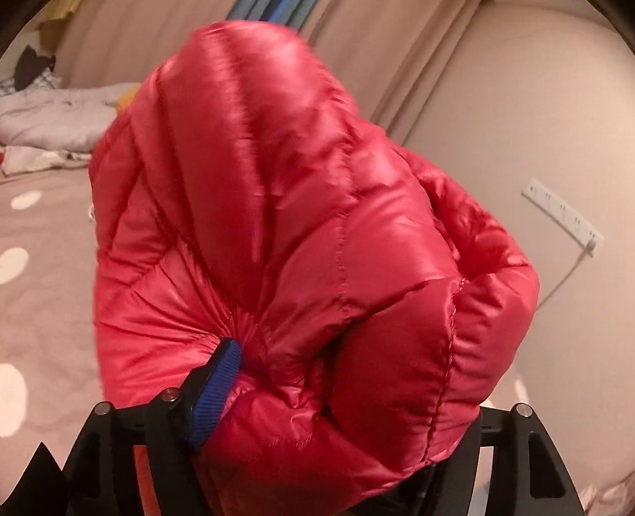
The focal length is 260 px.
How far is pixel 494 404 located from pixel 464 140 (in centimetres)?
122.4

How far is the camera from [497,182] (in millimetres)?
898

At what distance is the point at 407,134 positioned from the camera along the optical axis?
1.435 m

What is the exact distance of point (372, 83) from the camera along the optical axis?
115.1cm

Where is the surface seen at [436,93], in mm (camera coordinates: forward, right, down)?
(1232, 719, -1030)

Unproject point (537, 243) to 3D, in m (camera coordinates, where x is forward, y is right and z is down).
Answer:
(0.714, 0.827, -0.075)

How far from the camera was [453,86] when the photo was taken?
1120 mm

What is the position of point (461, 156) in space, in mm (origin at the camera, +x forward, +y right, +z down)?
(1083, 714, -521)

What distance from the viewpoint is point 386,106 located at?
1.277m

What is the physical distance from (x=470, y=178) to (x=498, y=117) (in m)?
0.365

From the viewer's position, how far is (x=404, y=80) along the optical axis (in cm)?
117.8

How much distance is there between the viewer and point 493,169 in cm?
91.5

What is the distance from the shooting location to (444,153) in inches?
46.57

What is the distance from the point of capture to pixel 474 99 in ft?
3.274
